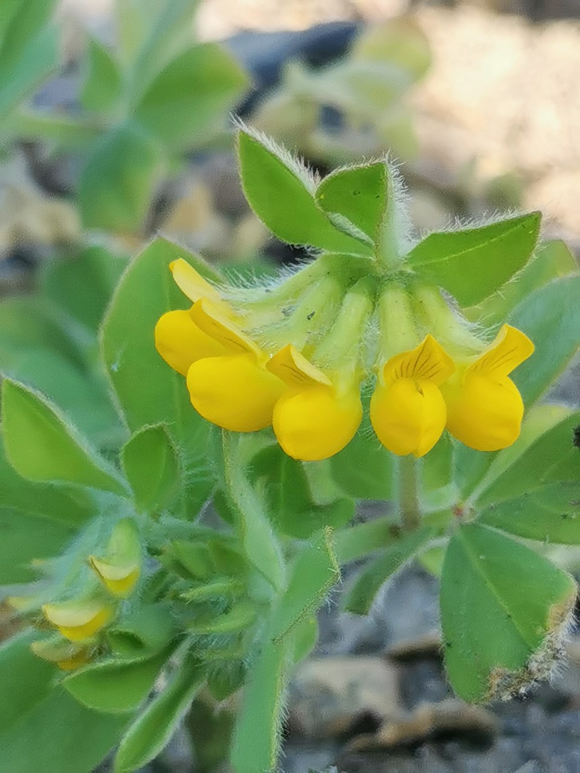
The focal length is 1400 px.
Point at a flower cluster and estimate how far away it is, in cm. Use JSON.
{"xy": [337, 357], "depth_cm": 8.8}
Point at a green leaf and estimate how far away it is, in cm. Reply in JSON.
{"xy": [143, 357], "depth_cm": 10.4}
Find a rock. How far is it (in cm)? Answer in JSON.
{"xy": [431, 726], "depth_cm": 11.5}
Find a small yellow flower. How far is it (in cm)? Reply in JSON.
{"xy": [232, 375], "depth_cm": 8.6}
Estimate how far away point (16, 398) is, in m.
0.090
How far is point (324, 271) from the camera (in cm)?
9.0
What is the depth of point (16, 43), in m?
0.149
